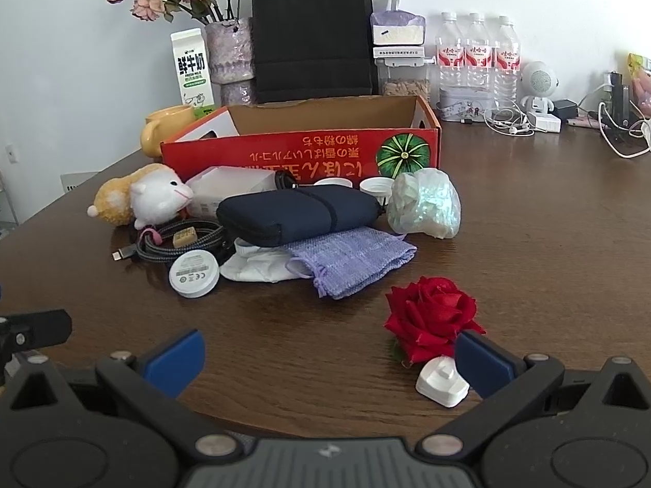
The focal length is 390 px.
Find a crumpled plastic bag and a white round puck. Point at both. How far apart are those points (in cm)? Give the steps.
Crumpled plastic bag: at (426, 202), depth: about 29.8 cm
White round puck: at (194, 273), depth: about 28.2 cm
Difference across the image: about 18.8 cm
Depth difference = 29.8 - 28.2 = 1.6 cm
Total distance = sqrt(difference across the image^2 + depth difference^2) = sqrt(18.8^2 + 1.6^2) = 18.9 cm
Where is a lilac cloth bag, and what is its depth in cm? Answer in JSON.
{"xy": [351, 259], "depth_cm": 28.0}
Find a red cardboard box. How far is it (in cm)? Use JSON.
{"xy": [299, 150], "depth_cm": 40.9}
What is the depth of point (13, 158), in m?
1.276
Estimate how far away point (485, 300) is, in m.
0.251
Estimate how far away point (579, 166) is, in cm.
46.8
